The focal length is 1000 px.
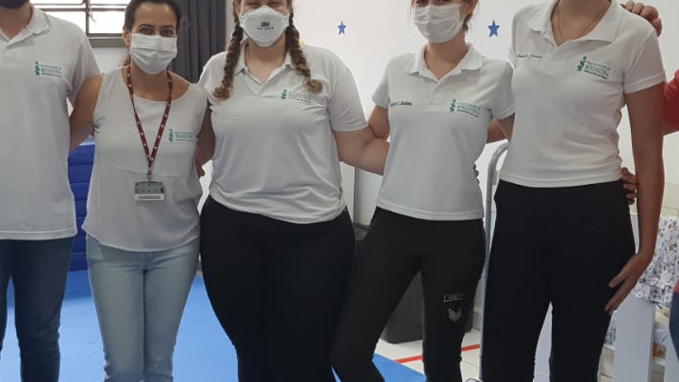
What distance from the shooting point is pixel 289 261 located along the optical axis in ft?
8.67

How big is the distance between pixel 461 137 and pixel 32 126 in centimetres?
111

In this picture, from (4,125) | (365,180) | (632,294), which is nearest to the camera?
(4,125)

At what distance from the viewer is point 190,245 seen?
2.76 m

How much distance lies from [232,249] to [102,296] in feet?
1.30

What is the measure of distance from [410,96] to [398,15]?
260 cm

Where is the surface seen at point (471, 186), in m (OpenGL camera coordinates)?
(0.34, 0.01, -2.66)

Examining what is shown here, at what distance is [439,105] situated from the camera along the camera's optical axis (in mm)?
2616

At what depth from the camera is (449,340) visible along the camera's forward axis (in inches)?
108

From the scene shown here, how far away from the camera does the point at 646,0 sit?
399cm

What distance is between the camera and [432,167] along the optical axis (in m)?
2.61

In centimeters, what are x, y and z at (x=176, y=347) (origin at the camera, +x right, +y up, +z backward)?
(-71, -69, -435)

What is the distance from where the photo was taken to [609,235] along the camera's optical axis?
97.3 inches

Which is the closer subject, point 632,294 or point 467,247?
point 467,247

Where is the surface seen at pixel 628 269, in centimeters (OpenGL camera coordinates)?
(67, -18, -247)

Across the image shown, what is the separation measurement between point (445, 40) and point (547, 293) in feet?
2.29

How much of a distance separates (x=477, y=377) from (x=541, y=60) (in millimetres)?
1885

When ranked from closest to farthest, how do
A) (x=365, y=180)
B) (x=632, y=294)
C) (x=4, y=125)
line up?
(x=4, y=125)
(x=632, y=294)
(x=365, y=180)

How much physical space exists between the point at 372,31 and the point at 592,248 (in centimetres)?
309

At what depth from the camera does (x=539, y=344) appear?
146 inches

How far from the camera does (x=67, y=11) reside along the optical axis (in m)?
6.22

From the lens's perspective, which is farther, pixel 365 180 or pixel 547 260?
pixel 365 180
